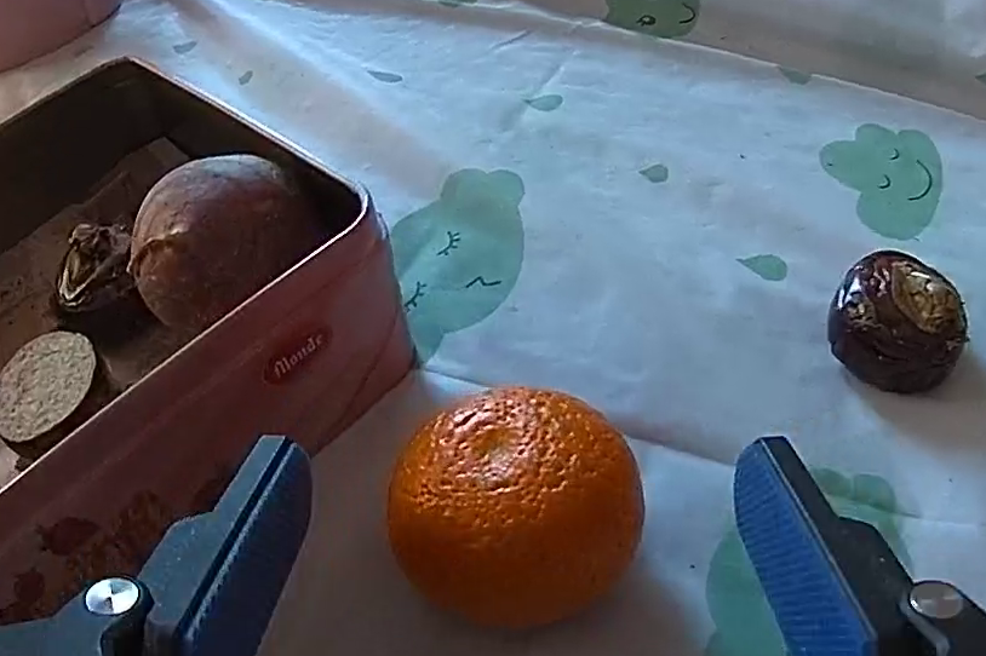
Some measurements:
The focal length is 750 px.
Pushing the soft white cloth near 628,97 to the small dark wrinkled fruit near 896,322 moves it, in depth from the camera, closer
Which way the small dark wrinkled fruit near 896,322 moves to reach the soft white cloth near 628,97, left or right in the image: left.
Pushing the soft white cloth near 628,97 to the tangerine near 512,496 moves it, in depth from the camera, closer
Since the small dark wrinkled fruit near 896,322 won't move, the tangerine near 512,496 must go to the right in the image to meet it.
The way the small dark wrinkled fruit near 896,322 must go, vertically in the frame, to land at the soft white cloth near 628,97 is up.
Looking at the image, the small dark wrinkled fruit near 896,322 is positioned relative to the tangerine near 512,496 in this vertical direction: up.
